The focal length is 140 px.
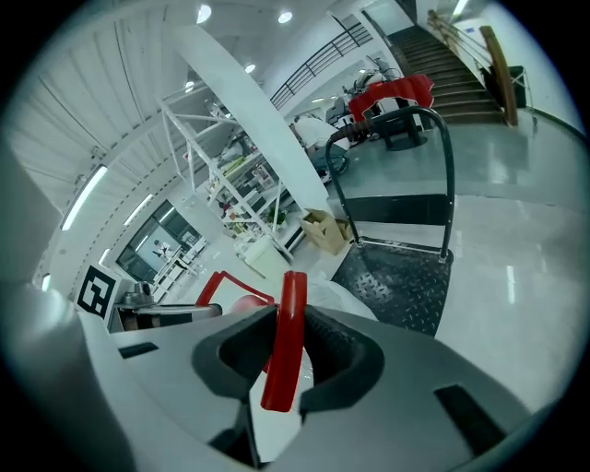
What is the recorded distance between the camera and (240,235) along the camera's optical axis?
267.7 centimetres

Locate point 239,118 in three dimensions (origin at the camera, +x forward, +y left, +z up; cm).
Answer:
(89.6, 43.6, 99.6)

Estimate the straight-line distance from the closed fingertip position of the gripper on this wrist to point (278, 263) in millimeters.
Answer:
1228

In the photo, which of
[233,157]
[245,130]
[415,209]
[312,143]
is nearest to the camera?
[415,209]

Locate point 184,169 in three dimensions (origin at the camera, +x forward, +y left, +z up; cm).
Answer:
(201.9, 195.8, 128.3)

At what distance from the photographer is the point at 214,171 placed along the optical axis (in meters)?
0.935

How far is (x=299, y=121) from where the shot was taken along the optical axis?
134.1 cm

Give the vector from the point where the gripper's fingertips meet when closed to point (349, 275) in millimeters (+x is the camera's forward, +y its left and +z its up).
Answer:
(657, -341, -155)

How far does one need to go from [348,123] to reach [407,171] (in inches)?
80.90

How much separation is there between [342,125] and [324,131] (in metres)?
1.459

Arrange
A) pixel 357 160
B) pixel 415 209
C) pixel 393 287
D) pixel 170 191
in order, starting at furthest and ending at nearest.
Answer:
pixel 170 191
pixel 357 160
pixel 393 287
pixel 415 209

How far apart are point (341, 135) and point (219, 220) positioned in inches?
230.20

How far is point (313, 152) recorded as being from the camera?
1461 millimetres

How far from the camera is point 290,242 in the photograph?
148.9 cm

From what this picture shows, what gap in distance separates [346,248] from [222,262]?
2.546 m

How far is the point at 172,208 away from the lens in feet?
14.493

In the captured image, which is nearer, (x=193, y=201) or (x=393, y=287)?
(x=393, y=287)

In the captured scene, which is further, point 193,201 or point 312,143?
point 193,201

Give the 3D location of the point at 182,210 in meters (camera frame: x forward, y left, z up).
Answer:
(4.461, 4.144, 1.093)

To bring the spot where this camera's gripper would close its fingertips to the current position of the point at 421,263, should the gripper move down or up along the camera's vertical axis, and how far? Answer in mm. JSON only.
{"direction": "down", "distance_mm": 65}

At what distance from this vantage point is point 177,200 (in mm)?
4301

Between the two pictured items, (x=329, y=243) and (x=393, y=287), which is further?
(x=329, y=243)

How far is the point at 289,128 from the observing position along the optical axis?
39.26 inches

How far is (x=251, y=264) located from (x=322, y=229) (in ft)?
2.205

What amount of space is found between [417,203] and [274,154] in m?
1.058

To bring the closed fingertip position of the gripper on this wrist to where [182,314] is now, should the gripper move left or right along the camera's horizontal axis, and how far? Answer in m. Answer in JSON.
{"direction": "left", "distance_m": 0.122}

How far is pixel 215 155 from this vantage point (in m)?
1.538
